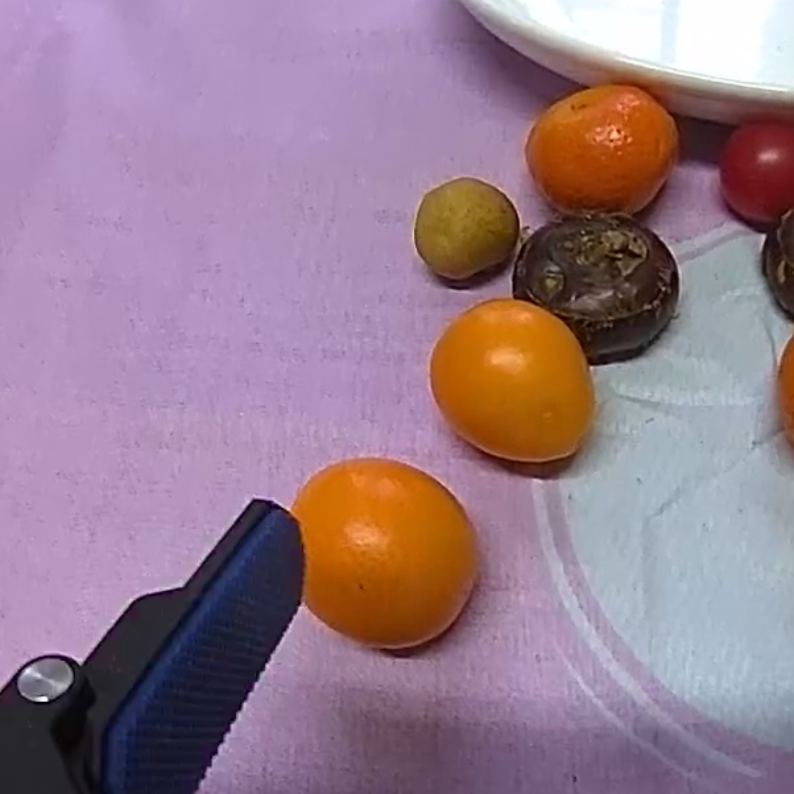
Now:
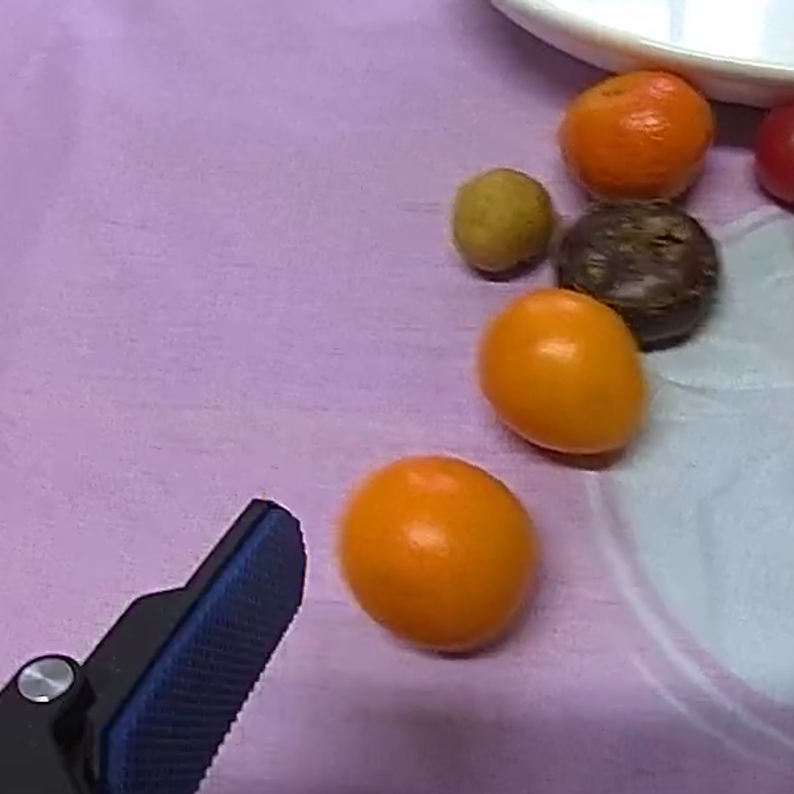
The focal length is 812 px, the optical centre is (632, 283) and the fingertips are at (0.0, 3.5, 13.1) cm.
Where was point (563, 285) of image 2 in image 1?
[520, 296]
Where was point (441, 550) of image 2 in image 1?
[381, 552]
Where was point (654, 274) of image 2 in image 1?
[609, 288]
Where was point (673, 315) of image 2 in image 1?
[627, 329]
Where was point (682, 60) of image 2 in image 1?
[651, 75]
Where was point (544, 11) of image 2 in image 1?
[519, 23]
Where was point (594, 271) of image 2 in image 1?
[550, 282]
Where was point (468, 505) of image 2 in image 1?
[411, 509]
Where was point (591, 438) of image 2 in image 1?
[539, 447]
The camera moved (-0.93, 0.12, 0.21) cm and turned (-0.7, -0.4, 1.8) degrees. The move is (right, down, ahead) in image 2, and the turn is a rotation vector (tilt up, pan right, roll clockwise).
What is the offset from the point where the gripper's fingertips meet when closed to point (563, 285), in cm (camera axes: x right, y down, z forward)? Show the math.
In image 1: (520, 296)
Lens distortion: small
Without the rotation = (520, 296) rotated by (0.7, 0.4, -1.8) degrees = (526, 289)
Parallax in x = 526 - 563 = -37 px
Pixels from centre = 526 - 632 = -106 px
Depth = (focal length × move right - pixels from centre × move ahead) / parallax = (812 × (-0.93) - (-106) × 0.21) / (-37) = (-755.16 - (-22.26)) / (-37) = -732.9 / (-37) = 19.8 cm
Right of the camera = (x - centre x) × depth / focal length = (563 - 632) × 19.8 / 812 = -1.7 cm
Down from the camera = (y - centre y) × depth / focal length = (285 - 283) × 19.8 / 812 = 0.0 cm
Offset = (right, down, depth) - fingertips = (-1.7, 0.0, 19.8) - (0.0, 3.5, 13.1) = (-1.7, -3.5, 6.7) cm
Is that point where the fingertips would close? no
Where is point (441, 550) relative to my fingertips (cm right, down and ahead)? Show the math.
In image 1: (381, 552)
Lens distortion: too large to triangulate
Depth ≈ 13.6 cm
Right of the camera ≈ -3.4 cm
Down from the camera ≈ 4.7 cm
Offset = (right, down, depth) - fingertips = (-3.4, 4.7, 13.6) - (0.0, 3.5, 13.1) = (-3.4, 1.2, 0.5) cm
Is that point where the fingertips would close? maybe
